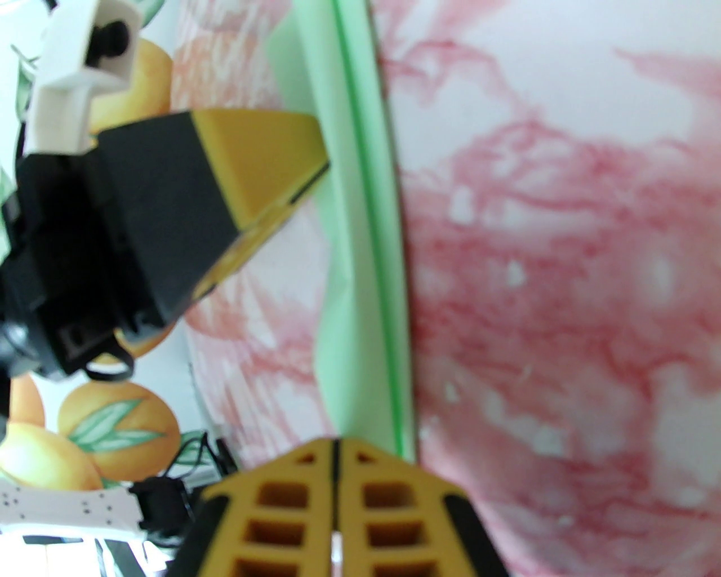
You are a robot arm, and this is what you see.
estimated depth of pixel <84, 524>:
9.5 inches.
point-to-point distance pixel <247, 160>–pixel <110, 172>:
1.6 inches.
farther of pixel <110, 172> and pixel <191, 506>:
Pixel <191, 506>.
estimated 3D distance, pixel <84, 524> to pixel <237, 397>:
9.6 inches.
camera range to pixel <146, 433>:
25.3 inches.
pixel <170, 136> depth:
3.4 inches.
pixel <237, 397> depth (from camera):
12.1 inches.
